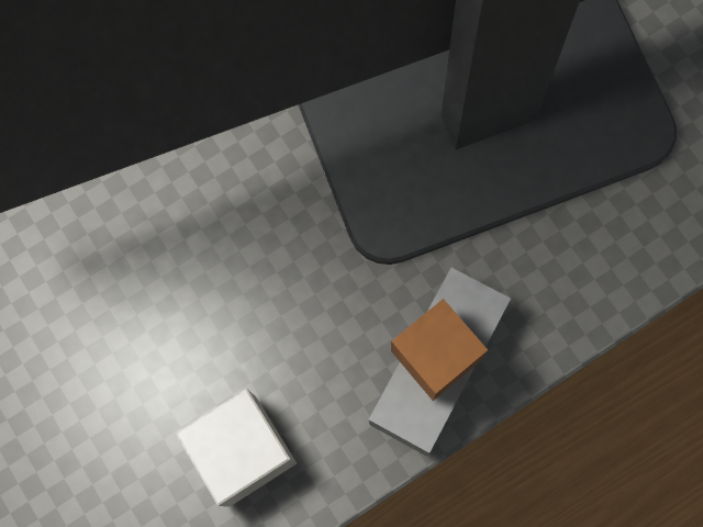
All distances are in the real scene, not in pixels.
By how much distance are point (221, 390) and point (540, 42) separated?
0.927 ft

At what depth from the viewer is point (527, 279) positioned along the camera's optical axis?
67.3cm

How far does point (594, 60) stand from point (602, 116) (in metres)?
0.039

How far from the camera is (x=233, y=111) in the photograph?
57.0 centimetres

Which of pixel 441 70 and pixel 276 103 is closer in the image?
pixel 276 103

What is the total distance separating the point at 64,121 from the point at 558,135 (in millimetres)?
319

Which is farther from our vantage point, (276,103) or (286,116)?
(286,116)

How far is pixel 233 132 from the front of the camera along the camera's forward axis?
702mm

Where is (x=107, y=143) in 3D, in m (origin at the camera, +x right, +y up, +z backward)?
(-0.125, 0.061, -0.550)

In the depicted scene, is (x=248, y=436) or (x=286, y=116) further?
(x=286, y=116)

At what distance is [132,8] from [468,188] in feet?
0.971

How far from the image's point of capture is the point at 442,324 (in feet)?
1.947

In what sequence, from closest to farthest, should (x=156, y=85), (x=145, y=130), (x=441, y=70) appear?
(x=156, y=85) → (x=145, y=130) → (x=441, y=70)

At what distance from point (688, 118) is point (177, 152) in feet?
1.085

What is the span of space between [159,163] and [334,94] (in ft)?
0.399

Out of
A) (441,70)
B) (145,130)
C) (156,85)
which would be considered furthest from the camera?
(441,70)

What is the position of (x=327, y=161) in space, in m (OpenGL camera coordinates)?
(-0.015, 0.065, -0.685)

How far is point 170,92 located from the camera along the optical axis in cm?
52.2

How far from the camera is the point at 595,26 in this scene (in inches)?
27.57

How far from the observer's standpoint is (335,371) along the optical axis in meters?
0.664

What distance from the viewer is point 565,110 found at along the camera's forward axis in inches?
27.07

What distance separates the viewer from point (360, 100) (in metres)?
0.694

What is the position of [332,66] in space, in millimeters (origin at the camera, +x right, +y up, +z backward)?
(-10, 103, -561)
